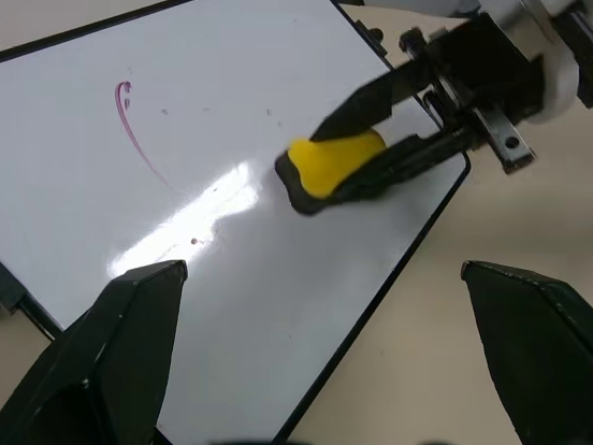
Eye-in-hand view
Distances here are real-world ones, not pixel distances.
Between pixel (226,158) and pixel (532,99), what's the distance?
0.149 metres

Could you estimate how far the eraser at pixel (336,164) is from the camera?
0.228 metres

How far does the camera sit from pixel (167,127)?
0.215 metres

